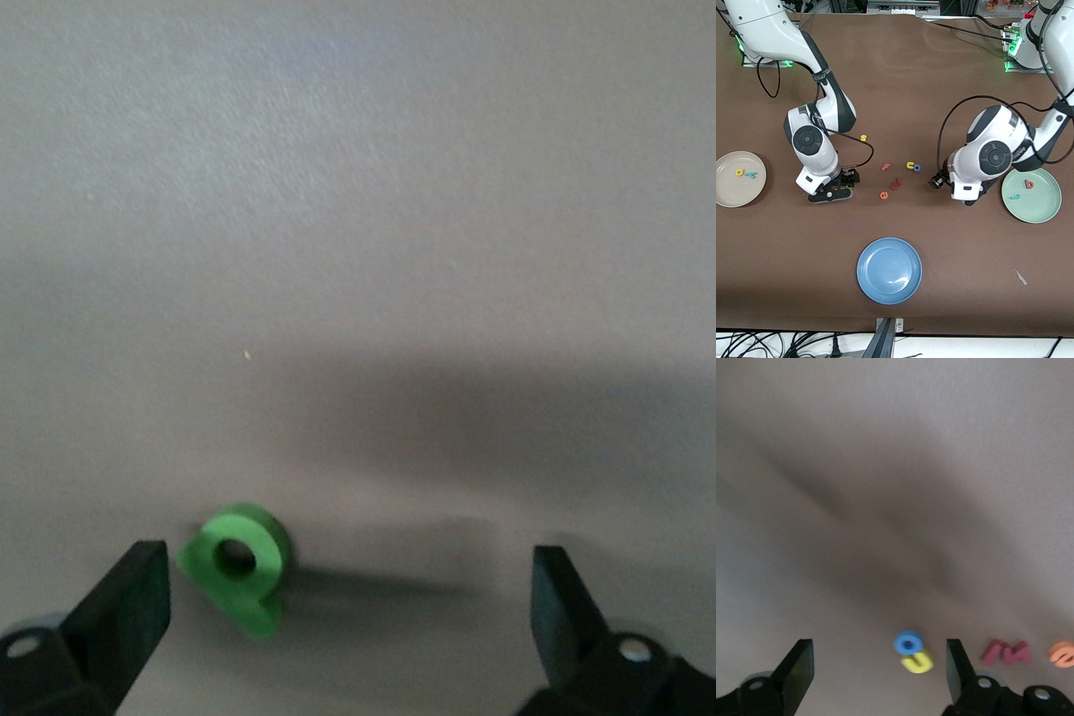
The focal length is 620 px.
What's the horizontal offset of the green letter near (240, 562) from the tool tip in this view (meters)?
0.031 to the left
